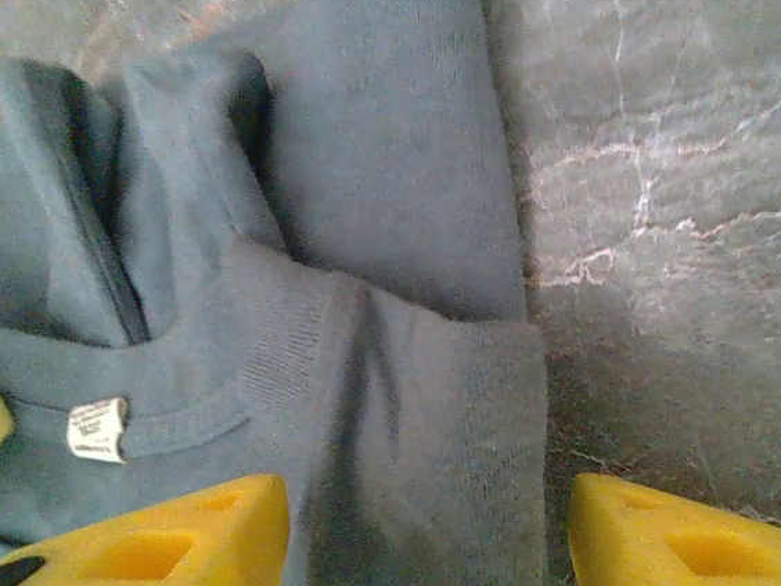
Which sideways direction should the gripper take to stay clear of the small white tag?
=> right
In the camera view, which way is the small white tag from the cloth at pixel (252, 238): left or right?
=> left
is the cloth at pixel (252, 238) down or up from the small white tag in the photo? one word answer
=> up
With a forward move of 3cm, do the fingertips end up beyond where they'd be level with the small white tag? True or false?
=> false
